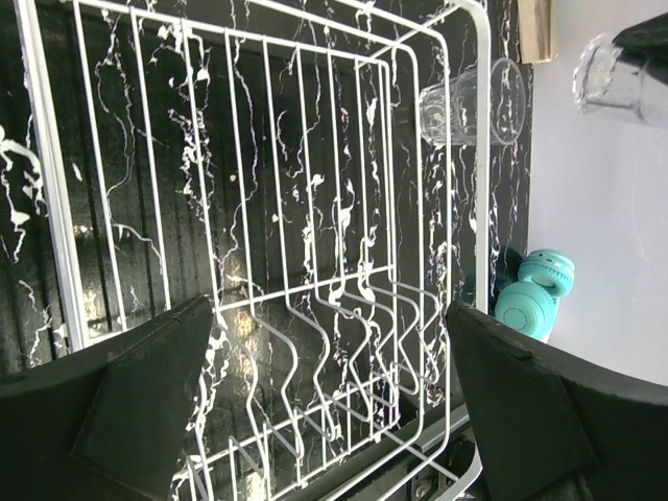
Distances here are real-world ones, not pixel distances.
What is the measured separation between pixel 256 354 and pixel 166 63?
0.225 meters

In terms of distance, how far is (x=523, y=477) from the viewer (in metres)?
0.090

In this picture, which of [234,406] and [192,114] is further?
[234,406]

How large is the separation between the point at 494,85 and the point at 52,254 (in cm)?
38.8

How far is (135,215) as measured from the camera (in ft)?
0.863

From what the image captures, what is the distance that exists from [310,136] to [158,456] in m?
0.296

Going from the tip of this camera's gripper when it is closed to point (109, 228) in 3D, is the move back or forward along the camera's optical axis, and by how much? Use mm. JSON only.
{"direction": "forward", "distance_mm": 95}

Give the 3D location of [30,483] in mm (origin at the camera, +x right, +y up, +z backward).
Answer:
(-48, -36, -63)

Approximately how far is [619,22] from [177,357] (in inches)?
31.57

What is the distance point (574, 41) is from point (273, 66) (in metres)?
0.600

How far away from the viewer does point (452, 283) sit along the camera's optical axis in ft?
1.742

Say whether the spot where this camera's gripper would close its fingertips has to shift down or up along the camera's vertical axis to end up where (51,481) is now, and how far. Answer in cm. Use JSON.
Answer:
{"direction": "down", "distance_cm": 1.9}

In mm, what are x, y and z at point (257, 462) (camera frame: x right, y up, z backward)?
(-67, -179, -346)

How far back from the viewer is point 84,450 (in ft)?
0.235

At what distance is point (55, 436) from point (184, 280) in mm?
233

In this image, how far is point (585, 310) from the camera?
701 millimetres

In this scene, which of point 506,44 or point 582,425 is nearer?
point 582,425

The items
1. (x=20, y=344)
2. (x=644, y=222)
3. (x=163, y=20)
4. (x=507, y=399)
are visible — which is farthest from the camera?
(x=644, y=222)

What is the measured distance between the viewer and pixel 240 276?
0.319 meters

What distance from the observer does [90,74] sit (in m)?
0.239

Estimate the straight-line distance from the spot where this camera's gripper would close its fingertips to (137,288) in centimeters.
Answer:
17.6

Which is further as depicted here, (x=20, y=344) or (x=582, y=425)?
(x=20, y=344)

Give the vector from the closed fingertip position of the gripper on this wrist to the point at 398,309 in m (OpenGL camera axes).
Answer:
(0.072, -0.043, -0.308)

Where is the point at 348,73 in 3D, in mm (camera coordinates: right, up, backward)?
(12, 168, -377)

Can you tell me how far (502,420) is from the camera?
100 mm

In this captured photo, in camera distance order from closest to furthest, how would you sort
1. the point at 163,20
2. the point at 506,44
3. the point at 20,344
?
the point at 20,344
the point at 163,20
the point at 506,44

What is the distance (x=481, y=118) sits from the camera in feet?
1.098
